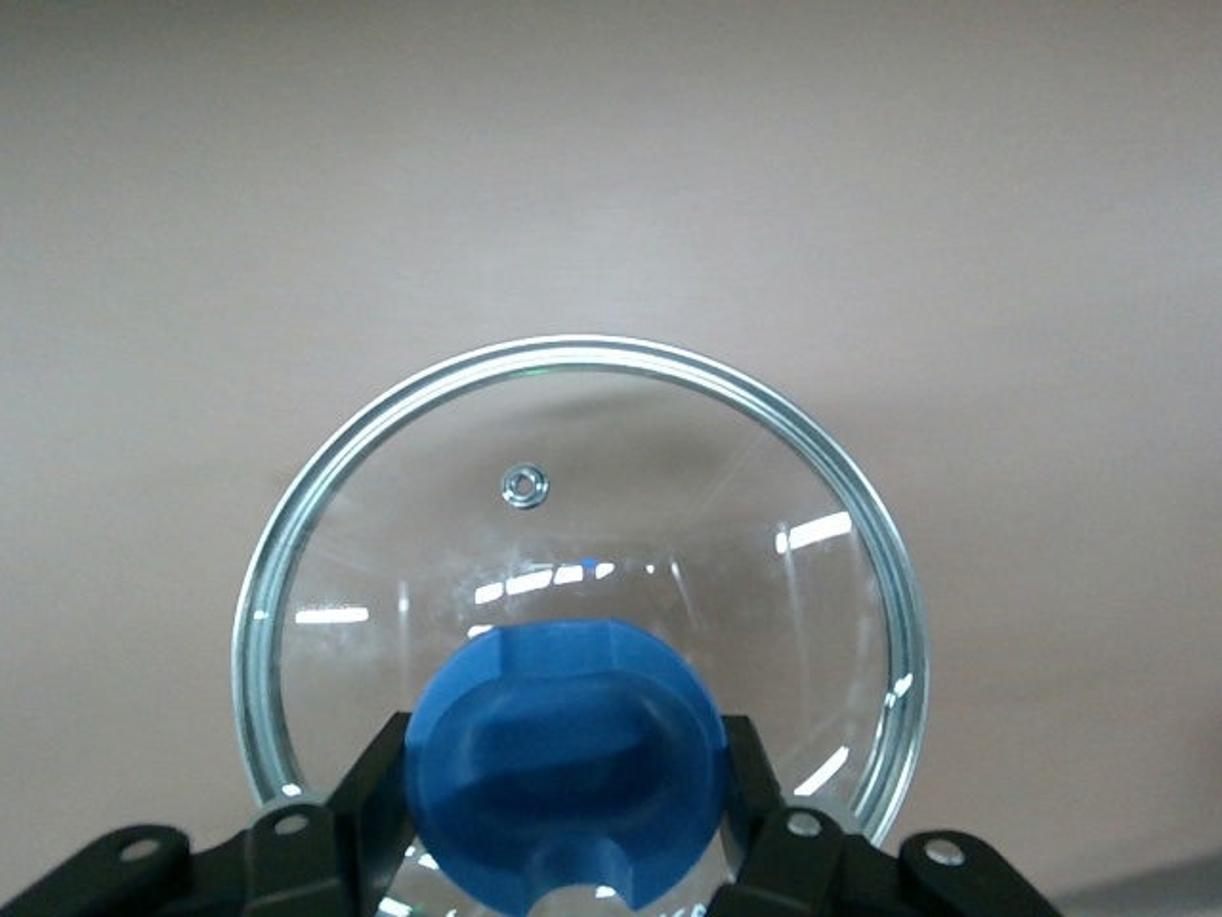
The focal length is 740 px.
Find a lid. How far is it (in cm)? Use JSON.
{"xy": [541, 478], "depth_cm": 34.3}
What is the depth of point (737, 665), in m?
0.34
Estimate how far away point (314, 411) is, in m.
0.34
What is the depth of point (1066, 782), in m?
0.37
